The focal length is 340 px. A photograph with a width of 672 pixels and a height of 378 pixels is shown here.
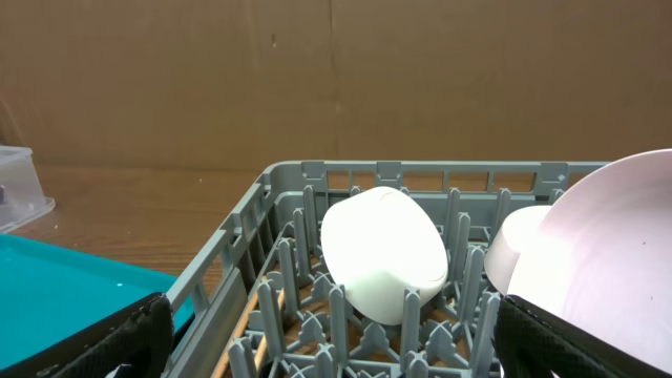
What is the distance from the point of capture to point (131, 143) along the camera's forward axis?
2.405 feet

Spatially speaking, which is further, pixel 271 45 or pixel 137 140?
pixel 137 140

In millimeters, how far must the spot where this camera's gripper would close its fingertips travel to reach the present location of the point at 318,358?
116

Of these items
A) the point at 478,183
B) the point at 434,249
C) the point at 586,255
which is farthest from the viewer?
the point at 478,183

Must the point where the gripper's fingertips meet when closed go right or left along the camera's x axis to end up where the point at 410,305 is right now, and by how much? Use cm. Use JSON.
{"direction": "right", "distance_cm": 5.3}

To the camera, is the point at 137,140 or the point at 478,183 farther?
the point at 137,140

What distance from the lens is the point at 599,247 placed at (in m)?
0.210

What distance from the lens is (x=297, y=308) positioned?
1.067 ft

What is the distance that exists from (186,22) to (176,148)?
0.249 meters

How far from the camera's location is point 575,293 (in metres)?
0.221

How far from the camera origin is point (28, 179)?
1.785 feet

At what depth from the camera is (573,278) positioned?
225 mm

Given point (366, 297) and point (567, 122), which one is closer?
point (366, 297)

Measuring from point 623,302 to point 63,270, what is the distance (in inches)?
21.81

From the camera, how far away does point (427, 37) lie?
1.745 feet

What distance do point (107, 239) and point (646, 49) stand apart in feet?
2.692

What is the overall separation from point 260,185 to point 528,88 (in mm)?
444

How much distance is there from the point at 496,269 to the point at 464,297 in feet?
0.121

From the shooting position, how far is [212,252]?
276 mm

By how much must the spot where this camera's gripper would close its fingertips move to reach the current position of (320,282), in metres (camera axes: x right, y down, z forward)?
(-0.012, 0.061, 0.248)

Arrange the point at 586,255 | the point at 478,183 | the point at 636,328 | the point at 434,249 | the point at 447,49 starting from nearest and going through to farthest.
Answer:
1. the point at 636,328
2. the point at 586,255
3. the point at 434,249
4. the point at 478,183
5. the point at 447,49

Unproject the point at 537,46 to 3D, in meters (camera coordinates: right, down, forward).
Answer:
(0.307, -0.212, 0.508)

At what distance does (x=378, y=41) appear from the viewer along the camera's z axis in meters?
0.549

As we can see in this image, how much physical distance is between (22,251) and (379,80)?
580 millimetres

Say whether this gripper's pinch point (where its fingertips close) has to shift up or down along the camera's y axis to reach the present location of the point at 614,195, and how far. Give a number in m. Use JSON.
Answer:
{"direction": "up", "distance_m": 0.030}

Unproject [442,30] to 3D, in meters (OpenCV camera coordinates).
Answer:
(0.170, -0.243, 0.524)

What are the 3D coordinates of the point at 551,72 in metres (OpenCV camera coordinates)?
(0.336, -0.176, 0.518)
